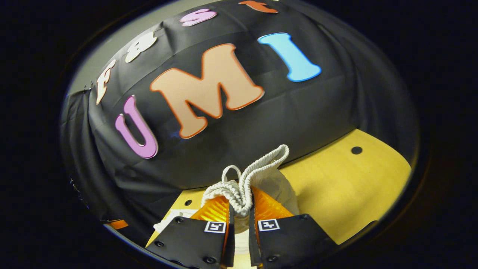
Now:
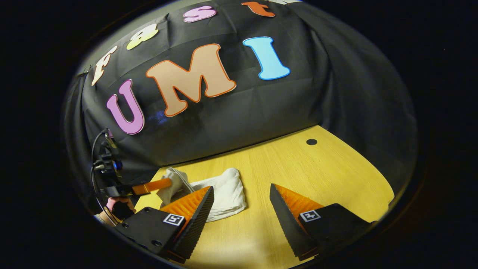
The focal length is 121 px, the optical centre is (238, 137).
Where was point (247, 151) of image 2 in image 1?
[284, 170]
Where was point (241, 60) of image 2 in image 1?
[263, 61]
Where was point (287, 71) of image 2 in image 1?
[318, 69]
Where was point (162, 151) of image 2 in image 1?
[183, 176]
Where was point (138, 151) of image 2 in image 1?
[155, 175]
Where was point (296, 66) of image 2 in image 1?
[325, 63]
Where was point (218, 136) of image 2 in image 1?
[249, 156]
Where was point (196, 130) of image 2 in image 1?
[222, 151]
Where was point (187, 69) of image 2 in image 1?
[200, 77]
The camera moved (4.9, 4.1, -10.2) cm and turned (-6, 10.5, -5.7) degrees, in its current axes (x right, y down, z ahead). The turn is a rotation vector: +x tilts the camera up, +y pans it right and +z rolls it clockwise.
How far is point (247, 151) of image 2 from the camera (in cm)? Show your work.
Match in image 1: (284, 170)
Lens distortion: too large to triangulate
Depth ≈ 62.8 cm
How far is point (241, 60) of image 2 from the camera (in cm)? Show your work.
Match in image 1: (263, 61)
Lens distortion: too large to triangulate
Depth ≈ 43.8 cm
